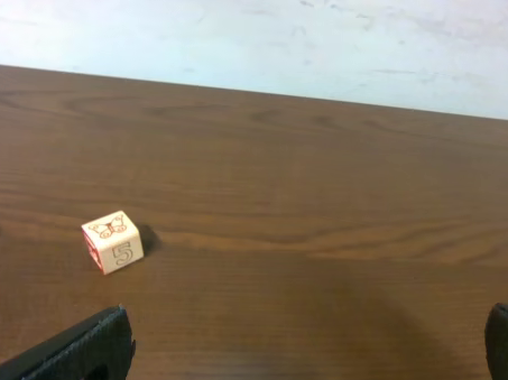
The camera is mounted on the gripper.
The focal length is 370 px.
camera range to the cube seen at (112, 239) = 25.7 cm
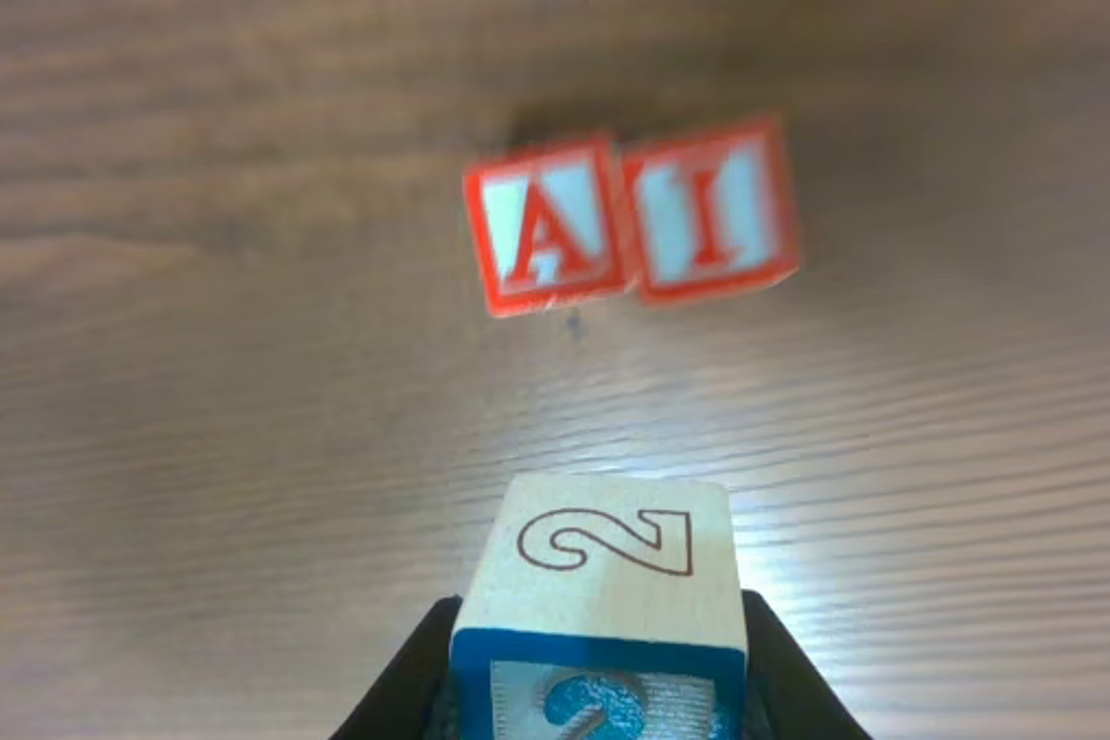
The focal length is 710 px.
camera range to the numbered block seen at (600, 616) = 7.2 cm
